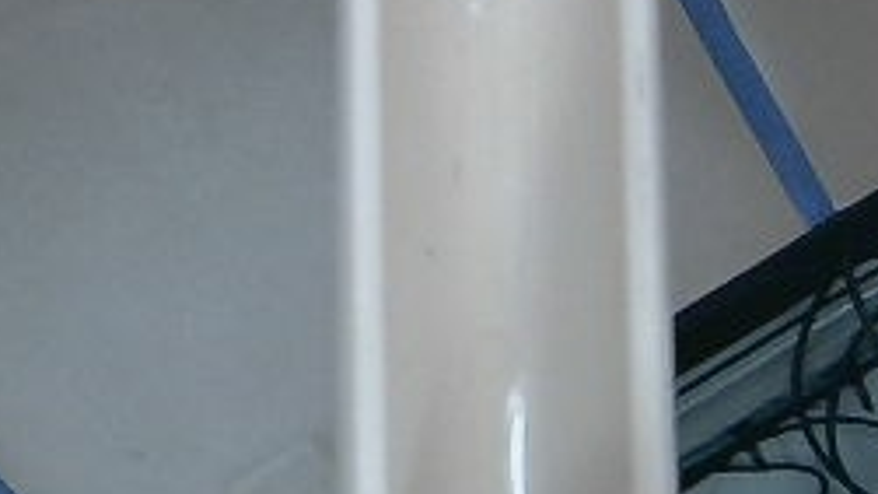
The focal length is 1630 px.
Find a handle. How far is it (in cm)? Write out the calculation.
Position in the image: (508, 450)
Edge pixels: (356, 377), (670, 371)
Apparent size = √((670 − 356)² + (377 − 371)²) = 314 px
Actual size ≈ 2.6 cm
Depth = focal length × actual size ÷ apparent size = 1630 × 2.6 ÷ 314 = 13.5 cm
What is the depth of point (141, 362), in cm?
45.1
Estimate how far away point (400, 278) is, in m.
0.14
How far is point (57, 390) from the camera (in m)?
0.45
